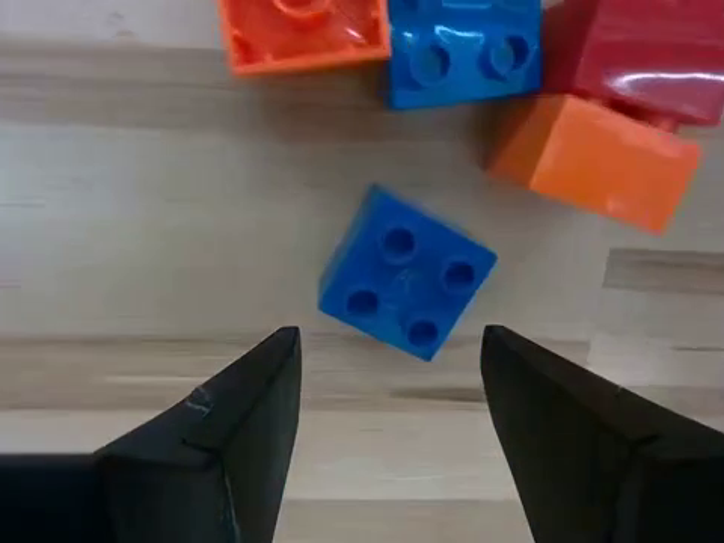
If y increases upward from the bottom of the image, is the y of the red cube located at x=641, y=55 minus the y of the blue block located at x=408, y=270 positive or negative? positive
On the horizontal interval spanning the centers of the orange bar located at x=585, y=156 and the blue block located at x=408, y=270, which end, right or left, is the blue block located at x=408, y=270 at? left
If the picture were flipped upside down, would the orange bar be above the blue block located at x=408, y=270? no
Discarding the one that sits higher in the picture, which of the orange bar or the red cube located at x=641, y=55 is kept? the orange bar
Pushing it toward the image centre, which direction does the red cube located at x=641, y=55 go: right or left? left
If the blue block located at x=408, y=270 is towed to the left on screen, is it being pulled toward the orange bar? no
